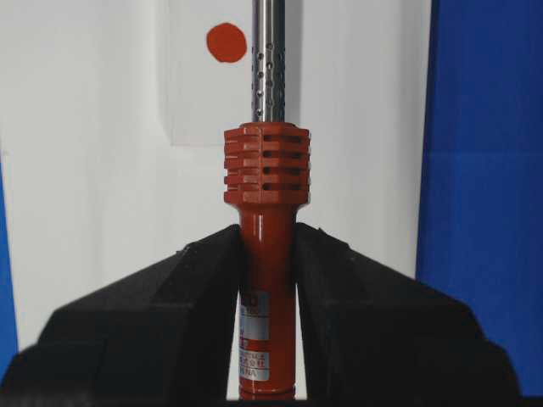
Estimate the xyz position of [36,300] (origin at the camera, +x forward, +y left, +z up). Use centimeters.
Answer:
(30.3, 12.7, -4.9)

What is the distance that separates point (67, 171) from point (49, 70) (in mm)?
52

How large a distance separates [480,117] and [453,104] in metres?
0.019

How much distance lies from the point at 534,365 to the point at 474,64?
201mm

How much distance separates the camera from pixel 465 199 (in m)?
0.330

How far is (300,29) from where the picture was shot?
294mm

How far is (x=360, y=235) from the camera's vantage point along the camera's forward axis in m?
0.324

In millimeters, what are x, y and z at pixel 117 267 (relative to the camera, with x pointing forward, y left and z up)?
(306, 84, -31)

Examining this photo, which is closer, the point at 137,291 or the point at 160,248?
the point at 137,291

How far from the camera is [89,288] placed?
306 millimetres

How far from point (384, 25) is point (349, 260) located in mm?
223

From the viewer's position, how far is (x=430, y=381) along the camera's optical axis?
70 millimetres

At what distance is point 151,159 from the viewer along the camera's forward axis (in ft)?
0.974

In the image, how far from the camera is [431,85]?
1.025 feet

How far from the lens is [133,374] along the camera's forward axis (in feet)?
0.230

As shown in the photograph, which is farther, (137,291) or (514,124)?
(514,124)

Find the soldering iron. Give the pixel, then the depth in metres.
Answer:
[267,162], 0.146 metres
